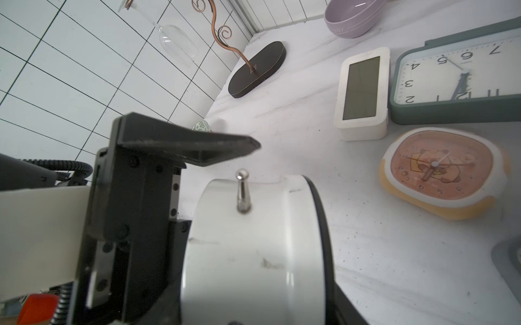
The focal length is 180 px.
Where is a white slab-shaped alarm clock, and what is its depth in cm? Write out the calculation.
Pixel: (361, 111)
Opposite edges: (360, 139), (363, 53)
Size in pixels = sqrt((363 - 360)**2 + (139 - 53)**2) = 86 px
Physical size ~ 14.4 cm
Depth = focal length * physical size / size in pixels = 180 * 14.4 / 86 = 30.1 cm
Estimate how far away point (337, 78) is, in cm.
38.8
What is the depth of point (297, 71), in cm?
47.6
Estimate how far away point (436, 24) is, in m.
0.30
